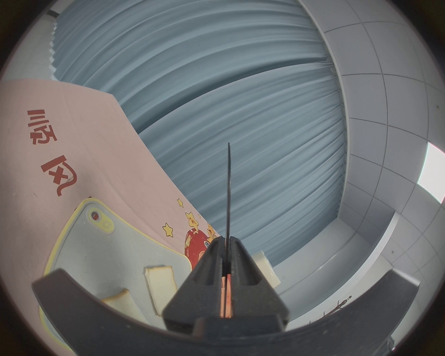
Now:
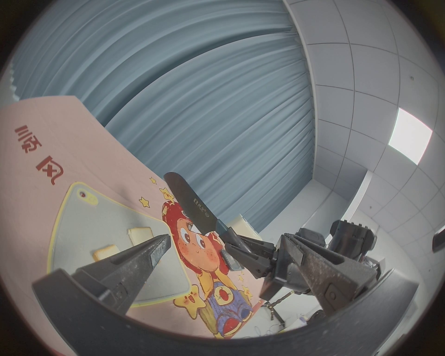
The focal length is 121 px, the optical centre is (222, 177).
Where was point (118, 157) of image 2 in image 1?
[147, 171]
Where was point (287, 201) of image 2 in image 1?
[308, 239]
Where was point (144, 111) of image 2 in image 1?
[180, 126]
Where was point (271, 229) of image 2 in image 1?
[286, 265]
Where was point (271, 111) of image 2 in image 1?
[305, 143]
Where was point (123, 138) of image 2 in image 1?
[155, 149]
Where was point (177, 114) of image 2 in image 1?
[212, 134]
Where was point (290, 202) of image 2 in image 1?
[311, 240]
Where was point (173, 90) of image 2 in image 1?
[213, 111]
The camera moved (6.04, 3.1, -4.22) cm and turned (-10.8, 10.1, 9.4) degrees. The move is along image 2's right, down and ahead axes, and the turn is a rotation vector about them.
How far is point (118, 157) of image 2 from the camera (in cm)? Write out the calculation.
Match in image 1: (147, 171)
Lens distortion: too large to triangulate
Depth by eye ≈ 30.6 cm
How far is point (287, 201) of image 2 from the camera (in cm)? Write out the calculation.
Match in image 1: (308, 239)
Lens distortion: too large to triangulate
Depth by eye ≈ 259.9 cm
